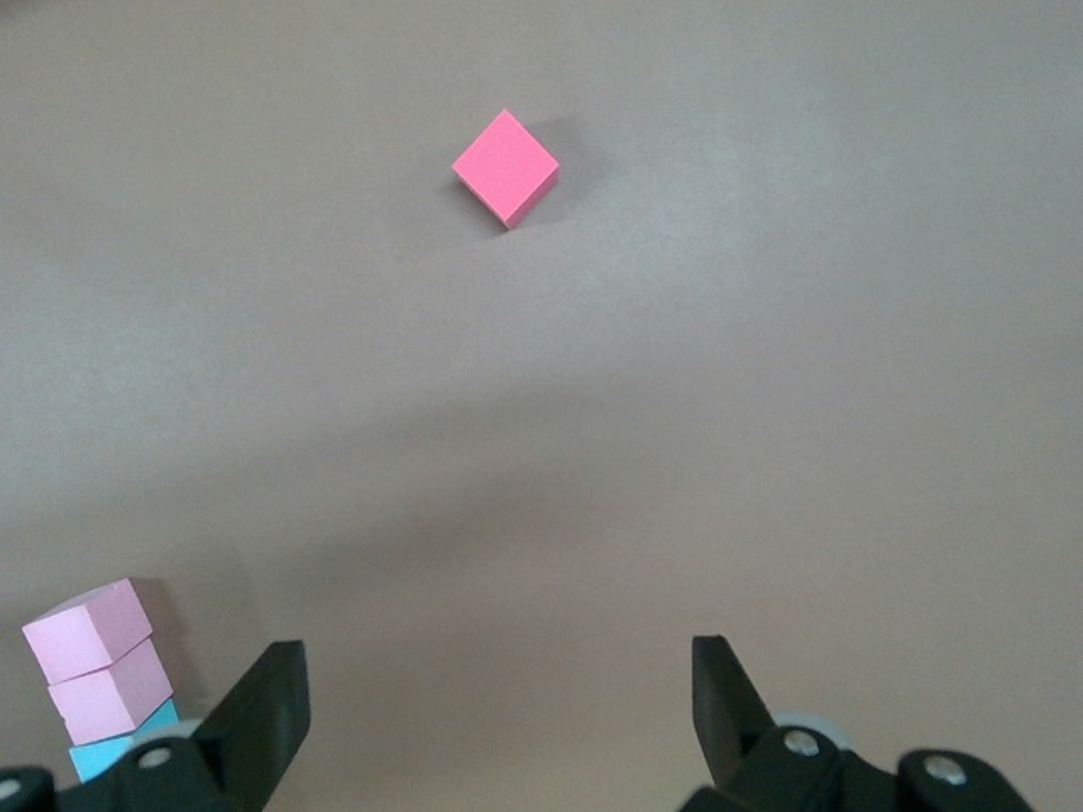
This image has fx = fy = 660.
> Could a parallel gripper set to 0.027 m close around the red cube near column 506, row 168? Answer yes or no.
No.
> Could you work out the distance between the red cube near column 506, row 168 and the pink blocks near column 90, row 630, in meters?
roughly 0.52 m
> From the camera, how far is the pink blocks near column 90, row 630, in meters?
Roughly 0.55 m.
